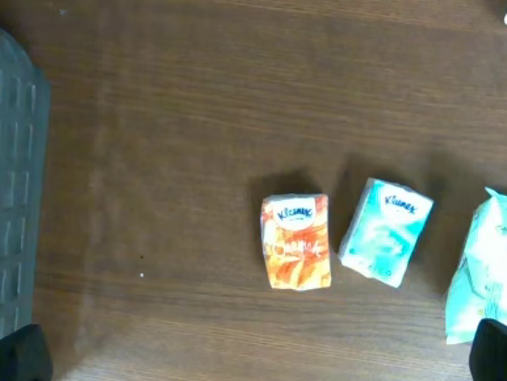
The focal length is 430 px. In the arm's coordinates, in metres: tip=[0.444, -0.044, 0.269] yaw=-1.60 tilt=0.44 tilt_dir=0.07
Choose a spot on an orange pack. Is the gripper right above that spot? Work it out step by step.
Orange pack: pixel (293, 218)
Spot straight below the gripper: (277, 230)
Error right in the image ≈ 0.014 m
Error up in the image ≈ 0.010 m
Image right, in the arm's axes = (cos(yaw), sin(yaw)) = (cos(-1.60), sin(-1.60)) = (-0.029, -1.000)
Image up, in the arm's axes = (-sin(yaw), cos(yaw)) = (1.000, -0.029)
Move = error right · image right + error up · image up = 0.014 · (-0.029, -1.000) + 0.010 · (1.000, -0.029) = (0.010, -0.014) m
Target = tip + move = (0.444, -0.044) + (0.010, -0.014) = (0.454, -0.058) m
Distance to move = √(0.010² + (-0.014)²) = 0.017 m
Lined up (within 0.02 m)? 0.017 < 0.02, so yes
